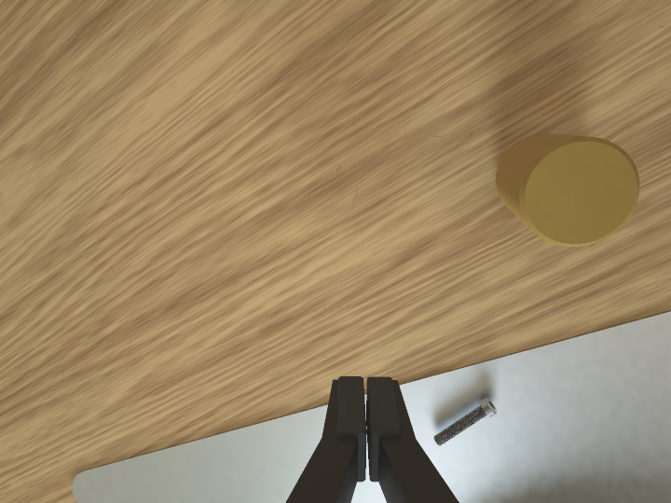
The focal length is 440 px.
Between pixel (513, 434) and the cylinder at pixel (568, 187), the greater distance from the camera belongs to pixel (513, 434).
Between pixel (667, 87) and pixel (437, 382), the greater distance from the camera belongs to pixel (437, 382).
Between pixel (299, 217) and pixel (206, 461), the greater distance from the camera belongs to pixel (206, 461).
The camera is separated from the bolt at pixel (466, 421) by 6 inches.
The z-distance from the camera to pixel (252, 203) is 6 inches.
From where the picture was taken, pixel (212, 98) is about 6 inches away.
